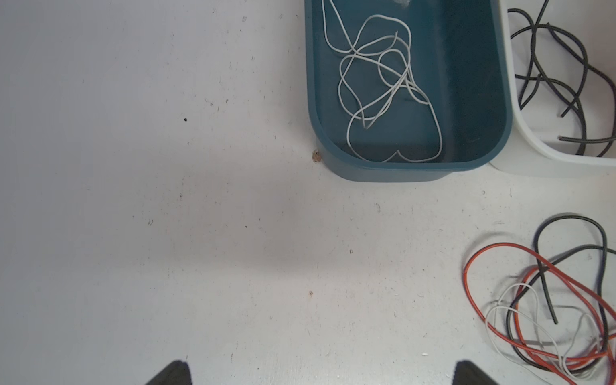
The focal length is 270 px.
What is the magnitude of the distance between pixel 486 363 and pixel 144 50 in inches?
17.33

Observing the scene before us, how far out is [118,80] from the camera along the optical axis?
0.283 meters

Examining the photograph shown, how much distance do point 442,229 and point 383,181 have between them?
2.98 inches

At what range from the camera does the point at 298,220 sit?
0.256 metres

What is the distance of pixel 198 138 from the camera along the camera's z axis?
0.271m

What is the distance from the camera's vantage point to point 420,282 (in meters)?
0.249

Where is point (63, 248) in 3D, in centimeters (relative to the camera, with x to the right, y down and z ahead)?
(-21.1, 4.7, 23.2)

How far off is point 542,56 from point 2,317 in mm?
586

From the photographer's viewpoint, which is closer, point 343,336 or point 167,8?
point 343,336

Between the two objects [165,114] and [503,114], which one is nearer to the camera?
[503,114]

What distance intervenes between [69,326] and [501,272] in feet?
1.285

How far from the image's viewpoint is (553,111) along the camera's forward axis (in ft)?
1.013

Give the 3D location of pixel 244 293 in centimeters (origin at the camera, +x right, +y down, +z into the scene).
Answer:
(-5.6, 8.6, 23.3)

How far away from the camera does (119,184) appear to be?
252 mm

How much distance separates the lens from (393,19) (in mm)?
320

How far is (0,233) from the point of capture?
231mm

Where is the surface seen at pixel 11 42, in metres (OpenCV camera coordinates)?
(-0.289, -0.135, 0.285)

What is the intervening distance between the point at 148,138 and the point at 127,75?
0.068m

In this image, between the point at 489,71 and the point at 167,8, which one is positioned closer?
the point at 489,71

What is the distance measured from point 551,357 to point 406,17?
1.189 feet

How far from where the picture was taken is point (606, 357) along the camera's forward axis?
240mm
